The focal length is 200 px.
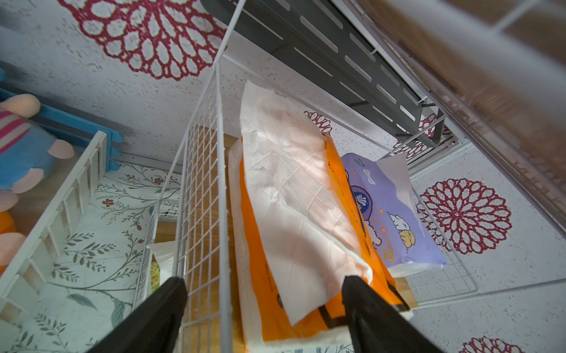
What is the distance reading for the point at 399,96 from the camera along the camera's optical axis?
0.35m

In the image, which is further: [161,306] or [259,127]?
[259,127]

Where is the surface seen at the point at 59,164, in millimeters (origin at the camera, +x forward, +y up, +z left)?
(271, 13, 288)

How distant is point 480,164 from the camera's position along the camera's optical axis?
1.922ft

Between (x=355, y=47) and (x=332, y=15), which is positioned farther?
(x=355, y=47)

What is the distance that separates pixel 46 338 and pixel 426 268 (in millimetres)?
453

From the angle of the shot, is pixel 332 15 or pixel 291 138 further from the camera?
pixel 332 15

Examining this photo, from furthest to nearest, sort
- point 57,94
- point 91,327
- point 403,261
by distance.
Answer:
point 57,94 → point 91,327 → point 403,261

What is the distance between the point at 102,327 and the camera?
26.6 cm

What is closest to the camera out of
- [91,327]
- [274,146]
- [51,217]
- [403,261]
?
[274,146]

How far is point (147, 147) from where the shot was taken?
434 mm

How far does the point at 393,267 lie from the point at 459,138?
634 mm

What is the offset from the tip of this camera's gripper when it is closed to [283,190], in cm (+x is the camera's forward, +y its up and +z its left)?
(1.8, 4.2, -0.8)

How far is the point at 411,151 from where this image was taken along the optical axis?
63.3 cm

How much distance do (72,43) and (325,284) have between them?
0.41 m

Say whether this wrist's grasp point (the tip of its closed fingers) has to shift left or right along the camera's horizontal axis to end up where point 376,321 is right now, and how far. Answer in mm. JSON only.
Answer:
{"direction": "right", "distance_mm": 39}

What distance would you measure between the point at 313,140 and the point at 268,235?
3.79 inches

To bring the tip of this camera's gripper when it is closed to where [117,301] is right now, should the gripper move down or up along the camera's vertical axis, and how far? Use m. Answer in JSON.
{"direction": "down", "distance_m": 0.123}

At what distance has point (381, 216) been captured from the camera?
0.21m

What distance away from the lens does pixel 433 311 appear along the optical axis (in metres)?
0.61

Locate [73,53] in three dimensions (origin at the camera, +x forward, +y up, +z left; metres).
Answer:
(0.283, 0.163, 0.280)

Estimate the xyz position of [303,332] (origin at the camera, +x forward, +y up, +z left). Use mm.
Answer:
(87, -65, -15)

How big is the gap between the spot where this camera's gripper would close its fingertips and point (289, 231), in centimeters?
2.6

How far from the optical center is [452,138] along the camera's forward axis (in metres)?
0.61

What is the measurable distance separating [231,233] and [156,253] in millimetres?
154

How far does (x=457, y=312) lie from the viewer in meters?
0.57

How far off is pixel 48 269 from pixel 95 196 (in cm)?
11.7
